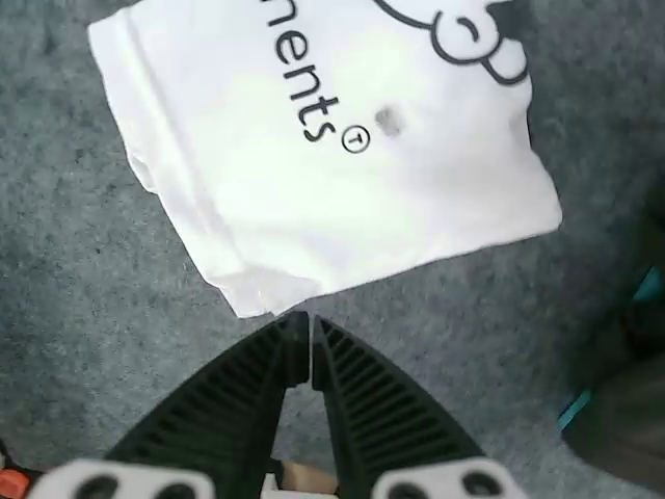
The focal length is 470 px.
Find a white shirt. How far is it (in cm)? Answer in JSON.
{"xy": [312, 166], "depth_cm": 21.6}
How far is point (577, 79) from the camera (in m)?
0.22
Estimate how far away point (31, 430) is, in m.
0.27
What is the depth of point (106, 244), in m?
0.24
